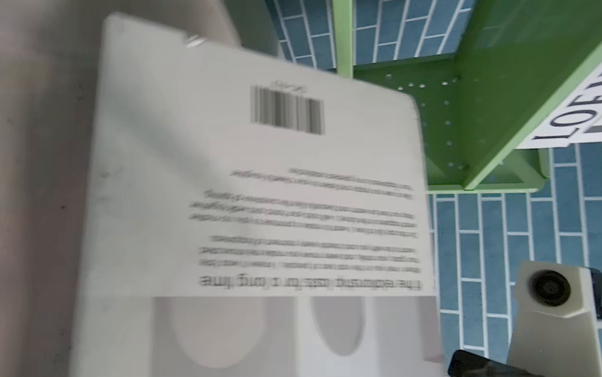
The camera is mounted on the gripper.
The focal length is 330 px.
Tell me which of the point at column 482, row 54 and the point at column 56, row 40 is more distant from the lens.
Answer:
The point at column 482, row 54, it's more distant.
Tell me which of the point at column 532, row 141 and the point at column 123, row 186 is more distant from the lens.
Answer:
The point at column 532, row 141, it's more distant.
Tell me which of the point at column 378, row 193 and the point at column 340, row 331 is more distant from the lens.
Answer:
The point at column 378, row 193, it's more distant.
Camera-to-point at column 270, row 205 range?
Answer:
Roughly 16.0cm.
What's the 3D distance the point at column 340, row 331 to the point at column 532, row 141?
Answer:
Close to 29.9cm.
